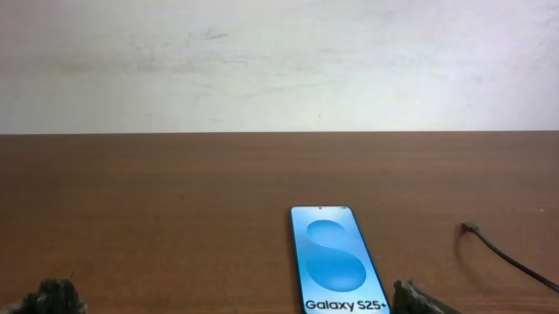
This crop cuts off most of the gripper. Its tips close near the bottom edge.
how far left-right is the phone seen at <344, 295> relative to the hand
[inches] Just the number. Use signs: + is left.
-3.6

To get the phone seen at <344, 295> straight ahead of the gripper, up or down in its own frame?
down

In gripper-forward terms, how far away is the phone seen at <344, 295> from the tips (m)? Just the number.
0.150

